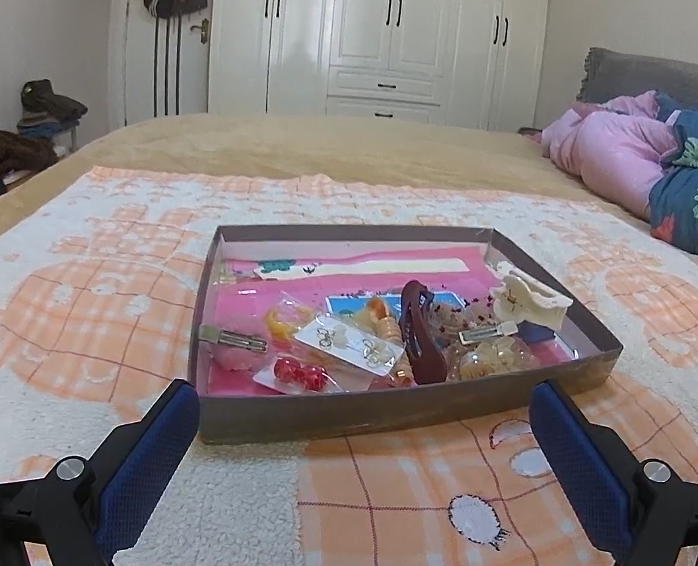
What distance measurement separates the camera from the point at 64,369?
23.4 centimetres

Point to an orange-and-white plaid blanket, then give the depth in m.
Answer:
(429, 547), 0.160 m

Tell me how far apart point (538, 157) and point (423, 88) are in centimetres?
151.5

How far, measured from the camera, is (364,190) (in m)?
0.62

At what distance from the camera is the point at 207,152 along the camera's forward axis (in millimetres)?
850

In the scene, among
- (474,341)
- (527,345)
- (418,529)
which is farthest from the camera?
(527,345)

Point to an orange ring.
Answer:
(282, 318)

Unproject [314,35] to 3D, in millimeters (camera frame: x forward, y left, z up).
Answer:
(2297, 236, 1612)

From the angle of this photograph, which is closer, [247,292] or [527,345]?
[527,345]

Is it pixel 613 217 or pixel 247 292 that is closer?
pixel 247 292

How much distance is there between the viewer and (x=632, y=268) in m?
0.47

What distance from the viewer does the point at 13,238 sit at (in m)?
0.38

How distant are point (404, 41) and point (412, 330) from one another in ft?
8.79

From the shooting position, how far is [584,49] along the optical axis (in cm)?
200.8

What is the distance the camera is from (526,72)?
8.285ft

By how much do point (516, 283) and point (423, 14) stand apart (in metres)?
2.71

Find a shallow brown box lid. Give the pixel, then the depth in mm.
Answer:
(257, 420), 203 mm

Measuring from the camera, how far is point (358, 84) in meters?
2.49

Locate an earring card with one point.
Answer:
(356, 347)

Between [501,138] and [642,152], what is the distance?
935 mm

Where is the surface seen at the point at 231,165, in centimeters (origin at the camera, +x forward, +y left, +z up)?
(73.2, 22.5, 22.4)
